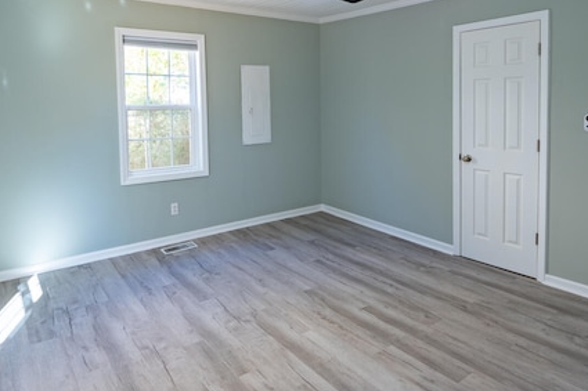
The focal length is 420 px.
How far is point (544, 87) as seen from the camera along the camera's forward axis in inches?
136

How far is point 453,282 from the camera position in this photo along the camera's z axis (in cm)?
368

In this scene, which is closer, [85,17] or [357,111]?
[85,17]

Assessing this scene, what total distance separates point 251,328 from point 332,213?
288 cm

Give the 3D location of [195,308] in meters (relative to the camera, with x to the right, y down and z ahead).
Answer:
(-0.73, 0.83, 3.11)

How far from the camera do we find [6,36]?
3.13 m

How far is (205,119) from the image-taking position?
14.5 ft

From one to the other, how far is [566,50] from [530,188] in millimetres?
1109

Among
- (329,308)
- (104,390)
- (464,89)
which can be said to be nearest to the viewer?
(104,390)

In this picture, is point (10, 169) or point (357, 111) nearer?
point (10, 169)

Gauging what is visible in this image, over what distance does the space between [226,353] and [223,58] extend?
3125mm

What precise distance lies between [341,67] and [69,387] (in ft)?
14.1

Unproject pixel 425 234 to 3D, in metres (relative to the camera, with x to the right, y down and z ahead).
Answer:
(1.33, 0.38, 4.53)

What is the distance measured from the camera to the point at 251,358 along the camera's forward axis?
8.39ft

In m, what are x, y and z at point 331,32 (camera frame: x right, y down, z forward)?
(0.46, -2.05, 5.19)

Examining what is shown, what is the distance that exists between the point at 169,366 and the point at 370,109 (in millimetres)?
3518

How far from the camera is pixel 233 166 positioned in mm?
4784

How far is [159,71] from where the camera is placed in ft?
13.5

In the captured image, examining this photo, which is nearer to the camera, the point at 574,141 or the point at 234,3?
the point at 574,141

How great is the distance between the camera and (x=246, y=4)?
438cm

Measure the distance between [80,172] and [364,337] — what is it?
278 cm

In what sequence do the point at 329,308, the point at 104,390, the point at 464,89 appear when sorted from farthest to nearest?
the point at 464,89 > the point at 329,308 > the point at 104,390

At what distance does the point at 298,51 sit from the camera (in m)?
5.17
